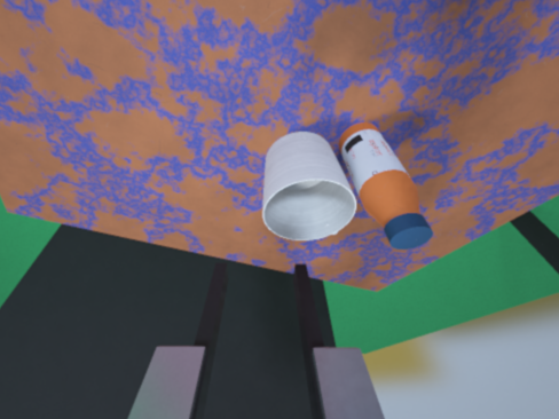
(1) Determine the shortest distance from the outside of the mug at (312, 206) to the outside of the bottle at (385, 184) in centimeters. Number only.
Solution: 0.4
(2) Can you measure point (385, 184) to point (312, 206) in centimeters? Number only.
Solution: 11.0
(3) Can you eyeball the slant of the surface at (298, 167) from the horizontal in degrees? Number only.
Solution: 88
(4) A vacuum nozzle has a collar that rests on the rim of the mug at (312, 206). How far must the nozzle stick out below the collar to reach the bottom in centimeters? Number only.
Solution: 7.7
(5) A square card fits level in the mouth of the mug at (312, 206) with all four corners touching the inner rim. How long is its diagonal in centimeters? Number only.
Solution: 8.8
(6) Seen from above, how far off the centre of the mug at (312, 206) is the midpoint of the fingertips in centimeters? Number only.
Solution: 7.9
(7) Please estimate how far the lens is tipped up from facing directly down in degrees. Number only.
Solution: 48
